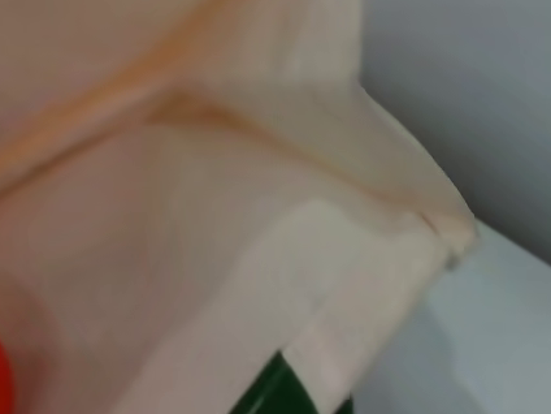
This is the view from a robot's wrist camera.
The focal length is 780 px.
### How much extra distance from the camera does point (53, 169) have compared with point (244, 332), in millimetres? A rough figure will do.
86 millimetres

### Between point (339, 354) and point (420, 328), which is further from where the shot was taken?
point (420, 328)

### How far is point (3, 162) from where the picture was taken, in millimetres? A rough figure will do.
366 millimetres

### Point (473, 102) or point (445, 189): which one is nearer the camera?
point (445, 189)

